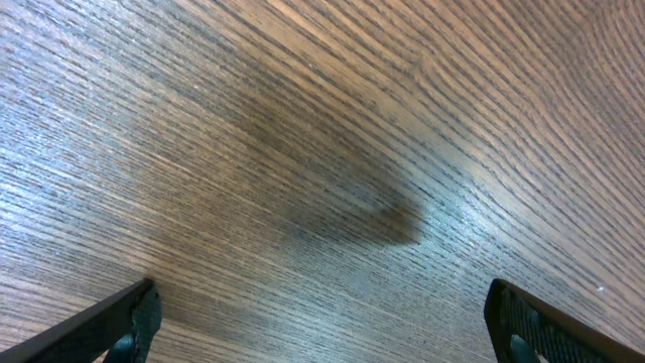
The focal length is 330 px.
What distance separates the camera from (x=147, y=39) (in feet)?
0.24

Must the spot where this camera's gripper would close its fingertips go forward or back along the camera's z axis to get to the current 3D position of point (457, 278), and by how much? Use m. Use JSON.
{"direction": "forward", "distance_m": 0.026}

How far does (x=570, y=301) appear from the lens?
140 millimetres

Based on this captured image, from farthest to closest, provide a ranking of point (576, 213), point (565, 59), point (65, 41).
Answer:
point (576, 213), point (565, 59), point (65, 41)

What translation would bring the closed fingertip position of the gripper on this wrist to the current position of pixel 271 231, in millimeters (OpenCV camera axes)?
(-14, -19, 2)

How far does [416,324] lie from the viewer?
125 millimetres

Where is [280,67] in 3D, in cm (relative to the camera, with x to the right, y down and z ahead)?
(-1.1, -2.9, 8.2)

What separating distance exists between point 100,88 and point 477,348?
162 mm

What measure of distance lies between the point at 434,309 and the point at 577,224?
64 millimetres

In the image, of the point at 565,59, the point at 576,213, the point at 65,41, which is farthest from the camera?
the point at 576,213

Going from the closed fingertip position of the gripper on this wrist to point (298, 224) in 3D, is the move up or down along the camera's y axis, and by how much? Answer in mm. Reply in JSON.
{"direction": "up", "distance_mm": 21}

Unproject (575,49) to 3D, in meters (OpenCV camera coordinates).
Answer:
(0.076, -0.040, 0.097)

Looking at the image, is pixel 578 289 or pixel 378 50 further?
pixel 578 289

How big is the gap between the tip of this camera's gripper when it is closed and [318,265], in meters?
0.01

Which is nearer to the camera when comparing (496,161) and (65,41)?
(65,41)

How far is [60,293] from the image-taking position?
91 mm

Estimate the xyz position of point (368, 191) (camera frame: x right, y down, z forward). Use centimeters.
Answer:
(1.4, 0.3, 10.0)

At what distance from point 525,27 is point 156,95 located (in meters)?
0.10

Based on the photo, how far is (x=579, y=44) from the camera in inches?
3.82

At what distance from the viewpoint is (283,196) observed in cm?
9.4

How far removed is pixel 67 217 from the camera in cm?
8.4

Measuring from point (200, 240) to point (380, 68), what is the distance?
0.07m

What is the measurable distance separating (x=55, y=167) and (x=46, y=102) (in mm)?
16

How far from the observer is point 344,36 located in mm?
82

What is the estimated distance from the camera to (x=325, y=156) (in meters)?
0.09

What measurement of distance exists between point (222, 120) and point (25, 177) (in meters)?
0.05
